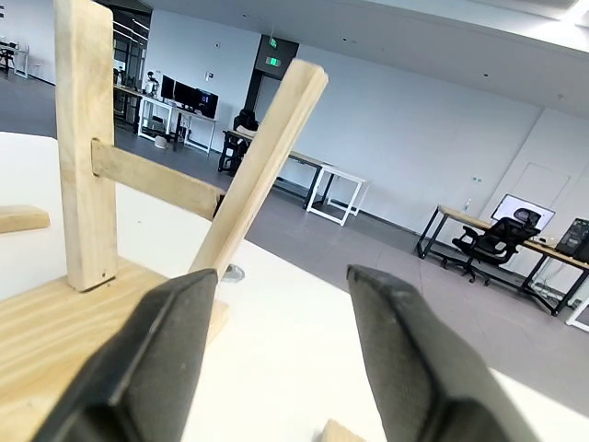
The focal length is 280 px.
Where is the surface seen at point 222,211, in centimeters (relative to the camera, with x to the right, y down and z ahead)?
(-4.9, -2.2, 19.7)

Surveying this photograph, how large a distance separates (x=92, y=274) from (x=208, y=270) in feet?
0.723

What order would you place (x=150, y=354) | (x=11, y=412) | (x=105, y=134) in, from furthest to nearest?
(x=105, y=134) → (x=11, y=412) → (x=150, y=354)

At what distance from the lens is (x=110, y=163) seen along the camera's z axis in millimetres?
218

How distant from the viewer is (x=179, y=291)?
74 mm

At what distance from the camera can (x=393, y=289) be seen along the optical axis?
0.074 meters

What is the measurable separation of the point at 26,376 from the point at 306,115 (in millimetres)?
250

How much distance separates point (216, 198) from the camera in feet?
0.682

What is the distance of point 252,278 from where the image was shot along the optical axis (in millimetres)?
411

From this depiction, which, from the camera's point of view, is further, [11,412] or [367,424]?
[367,424]

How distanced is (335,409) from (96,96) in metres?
0.323

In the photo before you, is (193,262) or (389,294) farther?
(193,262)

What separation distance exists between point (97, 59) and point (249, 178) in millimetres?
144

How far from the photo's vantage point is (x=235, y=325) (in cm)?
31.3

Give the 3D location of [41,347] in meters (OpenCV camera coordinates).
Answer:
(-0.180, 0.076, 0.199)

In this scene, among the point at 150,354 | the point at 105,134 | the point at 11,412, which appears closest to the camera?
the point at 150,354

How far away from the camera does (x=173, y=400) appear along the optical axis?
0.067 m

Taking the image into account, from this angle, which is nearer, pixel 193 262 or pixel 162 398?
pixel 162 398

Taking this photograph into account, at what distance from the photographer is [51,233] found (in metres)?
0.358

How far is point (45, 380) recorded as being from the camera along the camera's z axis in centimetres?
18.0

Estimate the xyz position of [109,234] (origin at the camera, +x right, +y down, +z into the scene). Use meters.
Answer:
(-0.166, -0.007, 0.256)

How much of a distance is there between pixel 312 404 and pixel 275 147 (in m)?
0.221

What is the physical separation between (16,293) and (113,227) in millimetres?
109
